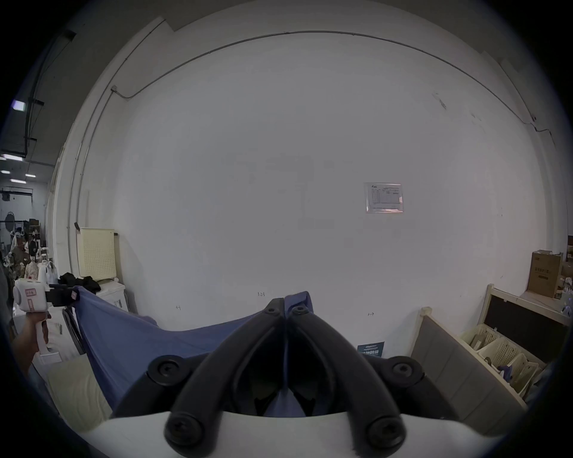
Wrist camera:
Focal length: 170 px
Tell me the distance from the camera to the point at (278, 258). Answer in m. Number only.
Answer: 0.877
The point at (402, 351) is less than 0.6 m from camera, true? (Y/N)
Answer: N
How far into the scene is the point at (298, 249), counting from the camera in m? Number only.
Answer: 0.864
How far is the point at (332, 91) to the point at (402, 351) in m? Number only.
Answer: 1.765
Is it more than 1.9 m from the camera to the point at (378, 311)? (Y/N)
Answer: N
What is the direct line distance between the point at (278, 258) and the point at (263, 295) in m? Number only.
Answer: 0.228
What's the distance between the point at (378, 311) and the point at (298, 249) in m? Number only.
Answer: 0.586
